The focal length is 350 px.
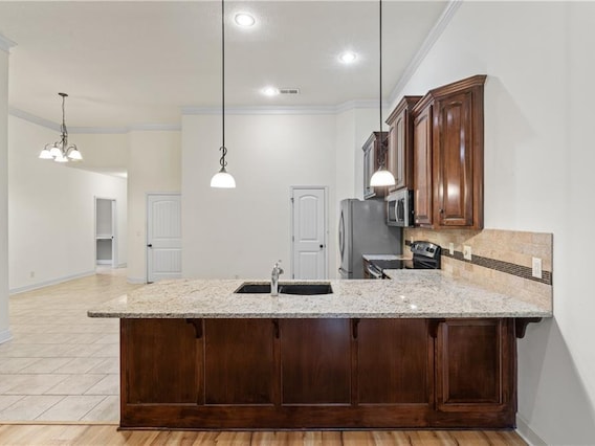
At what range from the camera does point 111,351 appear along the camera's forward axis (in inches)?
143

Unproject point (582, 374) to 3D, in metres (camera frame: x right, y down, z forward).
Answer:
(1.38, 0.73, 1.64)

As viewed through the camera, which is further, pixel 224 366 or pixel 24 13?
pixel 24 13

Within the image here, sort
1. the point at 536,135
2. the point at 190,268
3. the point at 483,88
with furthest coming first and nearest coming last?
the point at 190,268
the point at 483,88
the point at 536,135

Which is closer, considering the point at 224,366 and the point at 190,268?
the point at 224,366

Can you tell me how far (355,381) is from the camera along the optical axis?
2204mm

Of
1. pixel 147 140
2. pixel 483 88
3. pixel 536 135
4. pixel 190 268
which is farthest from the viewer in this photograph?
pixel 147 140

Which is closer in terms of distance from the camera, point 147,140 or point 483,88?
point 483,88

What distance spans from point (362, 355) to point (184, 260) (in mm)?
4363

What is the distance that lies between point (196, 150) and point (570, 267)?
542 centimetres

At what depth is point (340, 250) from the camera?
5010mm

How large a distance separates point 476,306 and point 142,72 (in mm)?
4680

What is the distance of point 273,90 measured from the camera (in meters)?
5.15

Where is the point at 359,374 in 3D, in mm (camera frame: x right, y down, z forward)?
(395, 955, 2207)

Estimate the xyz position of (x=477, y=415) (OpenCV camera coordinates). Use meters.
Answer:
(1.12, 1.20, 2.16)

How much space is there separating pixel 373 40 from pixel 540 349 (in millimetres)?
3215

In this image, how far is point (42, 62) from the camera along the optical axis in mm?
4395

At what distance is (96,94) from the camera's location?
5.46m

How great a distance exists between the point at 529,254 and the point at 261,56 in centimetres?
347

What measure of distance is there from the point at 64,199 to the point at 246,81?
5281mm

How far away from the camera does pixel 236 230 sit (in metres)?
5.93

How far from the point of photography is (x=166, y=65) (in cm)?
438

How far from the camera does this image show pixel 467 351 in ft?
7.05
